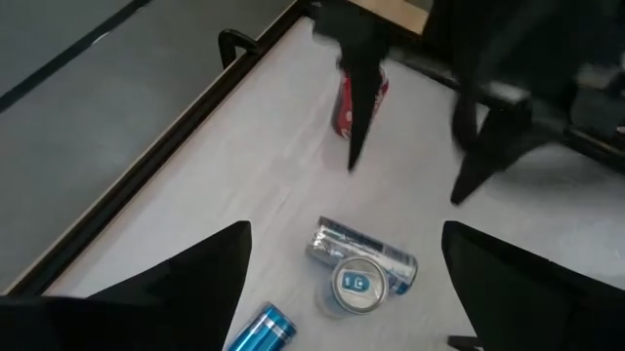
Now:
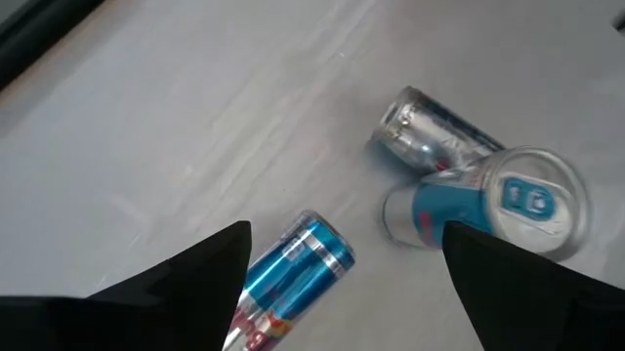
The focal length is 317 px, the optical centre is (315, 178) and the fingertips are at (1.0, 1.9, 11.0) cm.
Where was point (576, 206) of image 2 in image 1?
[382, 281]
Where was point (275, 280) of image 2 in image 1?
[247, 348]
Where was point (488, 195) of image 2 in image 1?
[336, 283]
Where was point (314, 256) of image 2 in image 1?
[270, 331]
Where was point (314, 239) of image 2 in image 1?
[269, 320]
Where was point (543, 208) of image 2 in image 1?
[362, 286]
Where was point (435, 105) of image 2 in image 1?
[336, 226]
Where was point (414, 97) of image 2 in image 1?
[324, 223]
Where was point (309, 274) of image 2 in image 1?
[268, 342]
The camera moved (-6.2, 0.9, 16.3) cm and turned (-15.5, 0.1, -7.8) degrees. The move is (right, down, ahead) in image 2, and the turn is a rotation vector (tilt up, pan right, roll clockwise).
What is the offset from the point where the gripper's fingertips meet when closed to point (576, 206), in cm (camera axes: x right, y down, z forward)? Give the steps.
Same point in image 1: (382, 281)
Lens distortion: small
Corrected for the turn = (382, 281) rotated by (15.5, -0.1, 7.8) degrees = (370, 200)
Disparity in x = 370 − 576 = -206 px
Pixels from centre = 370 − 315 = 55 px
Depth = (focal length × move right − pixels from centre × move ahead) ÷ disparity = (317 × (-6.2) − 55 × 16.3) ÷ (-206) = (-1965.4 − 896.5) ÷ (-206) = -2861.9 ÷ (-206) = 13.9 cm
Right of the camera ≈ 11.6 cm
Down from the camera ≈ 1.2 cm
From the fingertips = (right, down, depth) − fingertips = (11.6, 1.2, 13.9) − (1.0, 1.9, 11.0) = (10.6, -0.7, 2.9) cm
Is that point where the fingertips would close? no
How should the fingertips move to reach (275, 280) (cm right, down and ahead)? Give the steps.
Same point in image 1: (247, 348)
Lens distortion: small
Corrected for the turn = (247, 348) rotated by (15.5, -0.1, 7.8) degrees = (238, 240)
Disparity in y = 240 − 280 = -40 px
Pixels from centre = 240 − 178 = 62 px
Depth = (focal length × move down − pixels from centre × move ahead) ÷ disparity = (317 × 0.9 − 62 × 16.3) ÷ (-40) = (285.3 − 1010.6) ÷ (-40) = -725.3 ÷ (-40) = 18.1 cm
Right of the camera = (x − centre x) × depth ÷ focal length = (275 − 315) × 18.1 ÷ 317 = -2.3 cm
Down from the camera = (y − centre y) × depth ÷ focal length = (280 − 178) × 18.1 ÷ 317 = 5.8 cm
From the fingertips = (right, down, depth) − fingertips = (-2.3, 5.8, 18.1) − (1.0, 1.9, 11.0) = (-3.3, 3.9, 7.1) cm
Is that point where the fingertips would close? no
